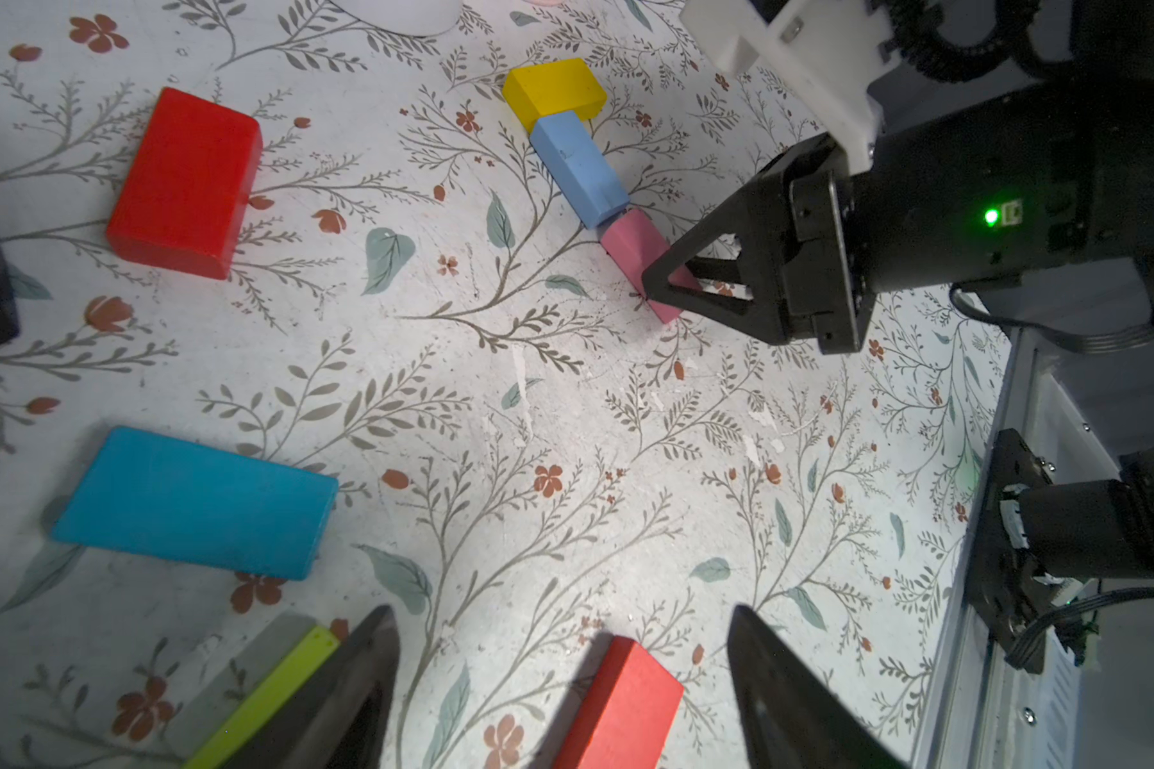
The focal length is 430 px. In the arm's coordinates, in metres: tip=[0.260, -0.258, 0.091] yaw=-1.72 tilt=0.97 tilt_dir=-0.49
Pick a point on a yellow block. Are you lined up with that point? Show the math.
Yellow block: pixel (547, 89)
Going straight down, the gripper lands at: (471, 613)
Offset right in the image ~ 0.016 m
Offset up in the image ~ 0.252 m
Image right, in the arm's axes = (cos(yaw), sin(yaw)) = (cos(-1.72), sin(-1.72)) = (-0.149, -0.989)
Image up, in the arm's axes = (-sin(yaw), cos(yaw)) = (0.989, -0.149)
Move = offset right * image right + offset up * image up = 0.016 * (-0.149, -0.989) + 0.252 * (0.989, -0.149) = (0.247, -0.053) m
New position = tip + move = (0.260, -0.258) + (0.247, -0.053) = (0.507, -0.311) m
Length of the move = sqrt(0.247**2 + (-0.053)**2) = 0.253 m
Lined up (within 0.02 m)? 0.253 >= 0.02, so no
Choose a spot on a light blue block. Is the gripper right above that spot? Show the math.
Light blue block: pixel (568, 150)
Going straight down, the gripper lands at: (471, 613)
Offset right in the image ~ 0.030 m
Offset up in the image ~ 0.215 m
Image right, in the arm's axes = (cos(yaw), sin(yaw)) = (cos(-1.72), sin(-1.72)) = (-0.149, -0.989)
Image up, in the arm's axes = (-sin(yaw), cos(yaw)) = (0.989, -0.149)
Move = offset right * image right + offset up * image up = 0.030 * (-0.149, -0.989) + 0.215 * (0.989, -0.149) = (0.208, -0.062) m
New position = tip + move = (0.260, -0.258) + (0.208, -0.062) = (0.468, -0.320) m
Length of the move = sqrt(0.208**2 + (-0.062)**2) = 0.217 m
Lined up (within 0.02 m)? 0.217 >= 0.02, so no
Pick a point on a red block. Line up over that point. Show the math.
Red block: pixel (175, 222)
Going straight down, the gripper lands at: (471, 613)
Offset right in the image ~ -0.114 m
Offset up in the image ~ 0.110 m
Image right, in the arm's axes = (cos(yaw), sin(yaw)) = (cos(-1.72), sin(-1.72)) = (-0.149, -0.989)
Image up, in the arm's axes = (-sin(yaw), cos(yaw)) = (0.989, -0.149)
Move = offset right * image right + offset up * image up = -0.114 * (-0.149, -0.989) + 0.110 * (0.989, -0.149) = (0.126, 0.096) m
New position = tip + move = (0.260, -0.258) + (0.126, 0.096) = (0.386, -0.162) m
Length of the move = sqrt(0.126**2 + 0.096**2) = 0.158 m
Lined up to begin with (within 0.02 m)? 0.158 >= 0.02, so no
